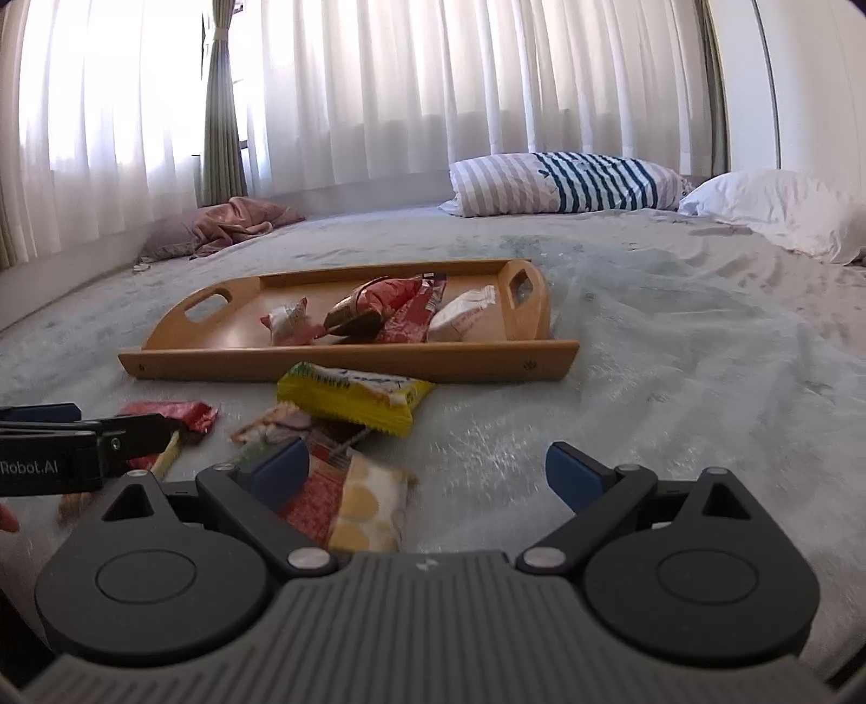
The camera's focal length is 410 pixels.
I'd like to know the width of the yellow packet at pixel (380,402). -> 2.5 cm
